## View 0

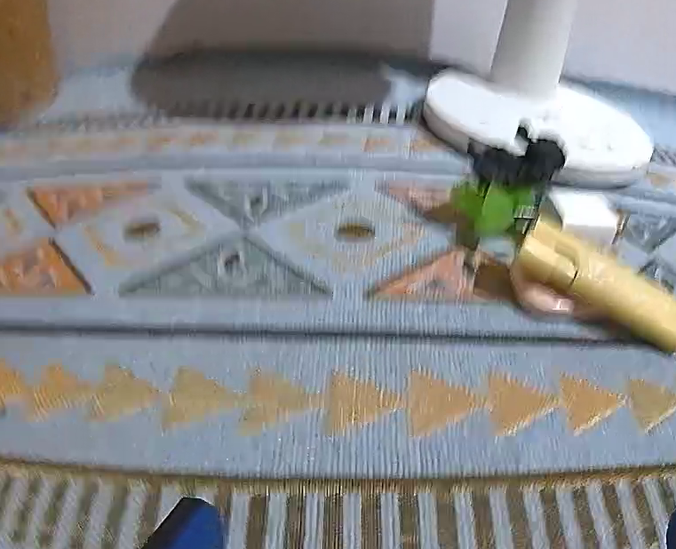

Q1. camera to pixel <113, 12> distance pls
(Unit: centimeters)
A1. About 39.9 cm.

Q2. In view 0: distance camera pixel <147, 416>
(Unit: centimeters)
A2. Somewhere near 16.5 cm.

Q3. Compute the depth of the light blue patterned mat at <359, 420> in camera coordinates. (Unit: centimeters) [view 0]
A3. About 16.6 cm.

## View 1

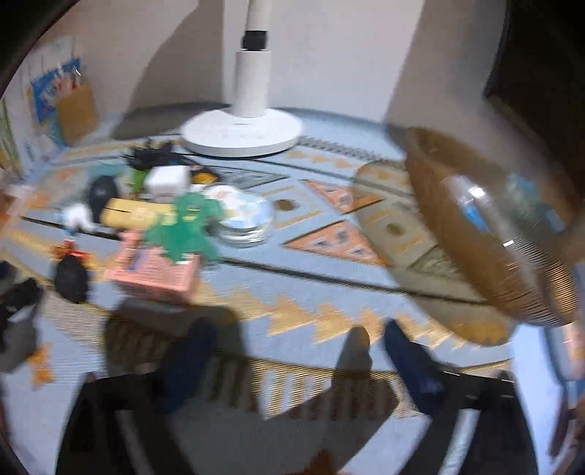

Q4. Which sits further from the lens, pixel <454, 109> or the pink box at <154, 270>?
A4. Looks like pixel <454, 109>.

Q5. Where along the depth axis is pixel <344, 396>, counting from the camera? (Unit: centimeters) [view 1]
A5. I'd estimate 10.3 cm.

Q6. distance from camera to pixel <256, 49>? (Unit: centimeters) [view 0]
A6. I'd estimate 42.3 cm.

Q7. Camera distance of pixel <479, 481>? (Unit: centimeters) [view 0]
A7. It's roughly 14.8 cm from the lens.

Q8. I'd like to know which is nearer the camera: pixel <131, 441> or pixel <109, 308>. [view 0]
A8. Pixel <131, 441> is closer to the camera.

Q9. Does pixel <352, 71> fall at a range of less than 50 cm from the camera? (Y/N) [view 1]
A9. Y

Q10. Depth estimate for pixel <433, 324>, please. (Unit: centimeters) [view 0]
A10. Approximately 19.9 cm.

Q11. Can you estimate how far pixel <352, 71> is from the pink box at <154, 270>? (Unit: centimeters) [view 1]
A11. Roughly 36.0 cm in a straight line.

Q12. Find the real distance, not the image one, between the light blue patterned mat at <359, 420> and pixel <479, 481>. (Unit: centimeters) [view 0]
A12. I get 4.2 cm.

